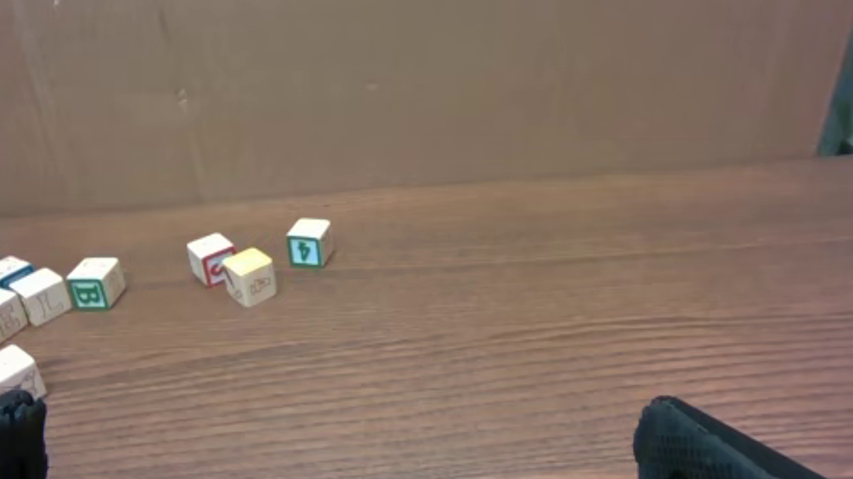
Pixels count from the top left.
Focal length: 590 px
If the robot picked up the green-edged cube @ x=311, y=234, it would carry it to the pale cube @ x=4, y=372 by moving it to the left in the frame.
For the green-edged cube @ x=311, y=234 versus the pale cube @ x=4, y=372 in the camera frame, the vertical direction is up.
